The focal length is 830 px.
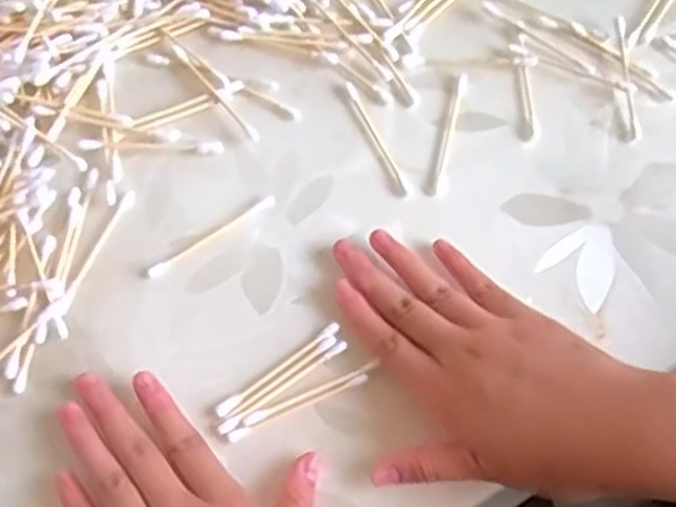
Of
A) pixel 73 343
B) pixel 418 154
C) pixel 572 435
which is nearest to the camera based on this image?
pixel 572 435

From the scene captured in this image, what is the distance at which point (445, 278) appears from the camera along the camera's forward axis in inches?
15.37

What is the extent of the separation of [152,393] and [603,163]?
0.816 feet

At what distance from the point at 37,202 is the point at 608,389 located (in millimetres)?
275

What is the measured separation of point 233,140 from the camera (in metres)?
0.420

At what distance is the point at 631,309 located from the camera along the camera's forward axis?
1.296 ft

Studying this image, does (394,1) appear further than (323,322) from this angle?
Yes

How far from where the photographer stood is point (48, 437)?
0.369 meters

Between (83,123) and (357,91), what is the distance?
0.138 meters

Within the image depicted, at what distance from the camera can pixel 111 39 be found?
1.416 feet

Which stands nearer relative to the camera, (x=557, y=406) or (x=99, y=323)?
(x=557, y=406)

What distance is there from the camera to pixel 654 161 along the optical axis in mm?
421

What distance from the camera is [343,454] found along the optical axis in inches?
14.49

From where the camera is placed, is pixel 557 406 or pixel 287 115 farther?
pixel 287 115

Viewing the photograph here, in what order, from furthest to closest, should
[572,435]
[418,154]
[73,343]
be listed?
[418,154] → [73,343] → [572,435]

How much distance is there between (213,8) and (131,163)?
0.310ft

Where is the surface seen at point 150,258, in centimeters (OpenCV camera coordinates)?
(-8.9, 0.3, 39.6)

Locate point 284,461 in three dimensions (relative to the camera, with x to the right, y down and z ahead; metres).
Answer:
(-0.024, 0.093, 0.367)

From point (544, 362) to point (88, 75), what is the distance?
26.4cm

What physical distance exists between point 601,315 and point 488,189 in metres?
0.083

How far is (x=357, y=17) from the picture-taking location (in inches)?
17.30

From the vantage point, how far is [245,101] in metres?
0.425

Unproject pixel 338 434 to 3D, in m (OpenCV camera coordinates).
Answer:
(0.000, 0.082, 0.371)
